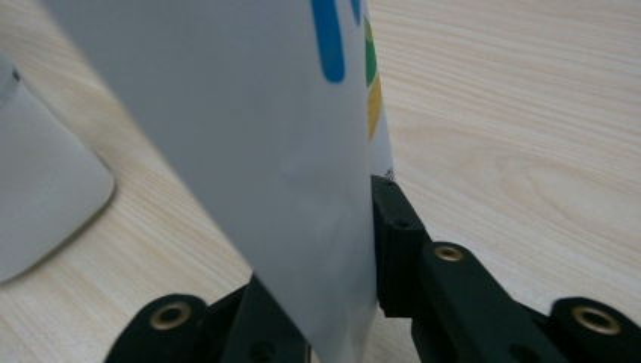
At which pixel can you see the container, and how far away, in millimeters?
[38,188], 129 millimeters

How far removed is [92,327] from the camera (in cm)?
12.7

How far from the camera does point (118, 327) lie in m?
0.126

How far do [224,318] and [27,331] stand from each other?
11.9 cm

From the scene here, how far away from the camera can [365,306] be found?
0.078m

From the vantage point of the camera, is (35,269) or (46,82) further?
(46,82)

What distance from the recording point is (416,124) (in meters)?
0.177

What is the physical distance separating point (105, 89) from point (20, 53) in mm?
102

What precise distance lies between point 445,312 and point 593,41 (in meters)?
0.244

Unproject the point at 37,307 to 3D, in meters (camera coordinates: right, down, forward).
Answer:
(-0.115, 0.052, 0.133)

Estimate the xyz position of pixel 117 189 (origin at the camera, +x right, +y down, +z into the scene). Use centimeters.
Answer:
(-10.3, 0.4, 16.6)

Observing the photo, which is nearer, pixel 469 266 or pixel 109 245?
pixel 469 266

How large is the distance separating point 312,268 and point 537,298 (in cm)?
10.7

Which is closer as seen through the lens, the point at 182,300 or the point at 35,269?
the point at 182,300

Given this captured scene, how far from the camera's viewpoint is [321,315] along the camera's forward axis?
0.206 ft

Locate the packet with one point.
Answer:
(250, 114)

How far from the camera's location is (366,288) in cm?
7.6

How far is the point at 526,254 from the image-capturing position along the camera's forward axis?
0.428ft

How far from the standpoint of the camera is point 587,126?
16.8 cm
